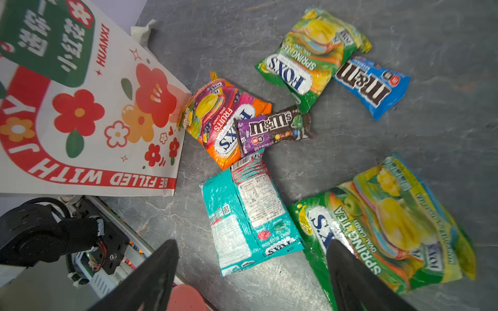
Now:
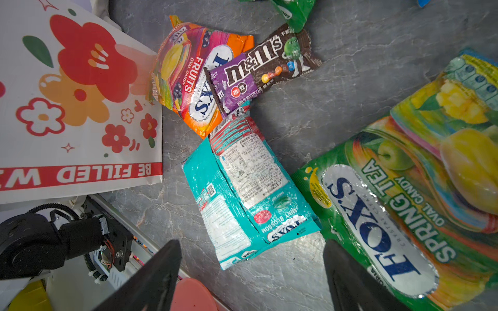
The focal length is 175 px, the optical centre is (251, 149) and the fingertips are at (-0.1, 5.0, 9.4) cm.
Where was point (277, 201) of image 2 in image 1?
[276, 225]
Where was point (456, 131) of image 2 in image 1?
[384, 198]
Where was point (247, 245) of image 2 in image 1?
[248, 256]
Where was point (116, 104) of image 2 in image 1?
[159, 128]
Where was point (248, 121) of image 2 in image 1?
[262, 164]
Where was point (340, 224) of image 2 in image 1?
[317, 247]
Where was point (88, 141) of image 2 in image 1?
[136, 155]
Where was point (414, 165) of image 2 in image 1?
[362, 214]
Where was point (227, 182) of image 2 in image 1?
[241, 205]
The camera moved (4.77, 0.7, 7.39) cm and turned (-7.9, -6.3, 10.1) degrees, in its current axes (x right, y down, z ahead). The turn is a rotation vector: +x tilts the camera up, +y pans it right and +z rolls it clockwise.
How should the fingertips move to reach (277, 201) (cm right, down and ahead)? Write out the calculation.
Same point in image 1: (276, 225)
Lens distortion: small
With the camera's turn undone = (276, 225) rotated by (7.9, 6.3, -10.1) degrees = (305, 192)
Disparity in x = 305 − 277 = 28 px
Pixels from centre = 305 − 251 = 54 px
Depth = (focal length × move right − pixels from centre × move ahead) / disparity = (175 × 4.77 − 54 × 7.39) / 28 = (834.75 − 399.06) / 28 = 435.69 / 28 = 15.6 cm
Right of the camera ≈ 2.3 cm
Down from the camera ≈ 4.4 cm
From the fingertips = (right, down, depth) − fingertips = (2.3, 4.4, 15.6) − (-0.1, 5.0, 9.4) = (2.4, -0.6, 6.2) cm
Between the fingers? no
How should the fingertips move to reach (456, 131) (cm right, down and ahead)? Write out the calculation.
Same point in image 1: (384, 198)
Lens distortion: small
With the camera's turn undone = (384, 198) rotated by (7.9, 6.3, -10.1) degrees = (419, 149)
Disparity in x = 419 − 456 = -37 px
Pixels from centre = 419 − 251 = 168 px
Depth = (focal length × move right − pixels from centre × move ahead) / disparity = (175 × 4.77 − 168 × 7.39) / (-37) = (834.75 − 1241.52) / (-37) = -406.77 / (-37) = 11.0 cm
Right of the camera = (x − centre x) × depth / focal length = (456 − 251) × 11.0 / 175 = 12.9 cm
Down from the camera = (y − centre y) × depth / focal length = (131 − 149) × 11.0 / 175 = -1.1 cm
From the fingertips = (right, down, depth) − fingertips = (12.9, -1.1, 11.0) − (-0.1, 5.0, 9.4) = (13.0, -6.1, 1.6) cm
Between the fingers? no
